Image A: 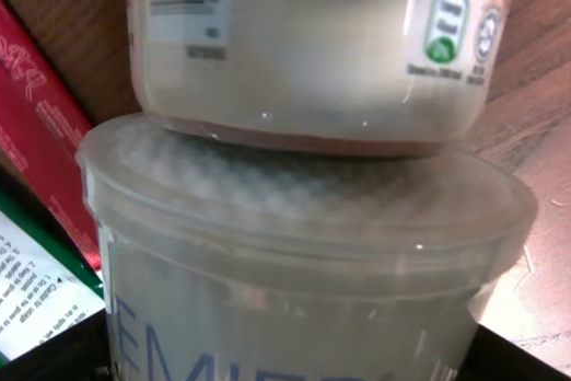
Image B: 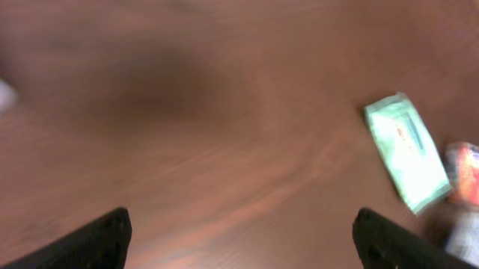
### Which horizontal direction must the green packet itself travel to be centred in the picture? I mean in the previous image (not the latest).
right

